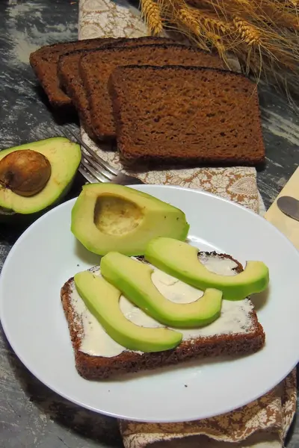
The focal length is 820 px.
true distance the spot at pixel (x=19, y=299) to the avocado half at (x=123, y=219): 9 centimeters.
the dark rye bread slice at (x=159, y=357) depth from viewpoint: 48 centimeters.
the spot at pixel (x=217, y=181) depth value: 64 centimeters.
the spot at pixel (x=287, y=206) vs the spot at pixel (x=185, y=59) farther: The spot at pixel (x=185, y=59).
the metal fork at (x=99, y=166) observed depth: 61 centimeters.
estimated 3D distance, the metal fork at (x=99, y=166) to the sliced avocado at (x=201, y=275): 15 centimeters.
more distant: the stack of bread slices at (x=155, y=99) or the avocado half at (x=123, y=219): The stack of bread slices.
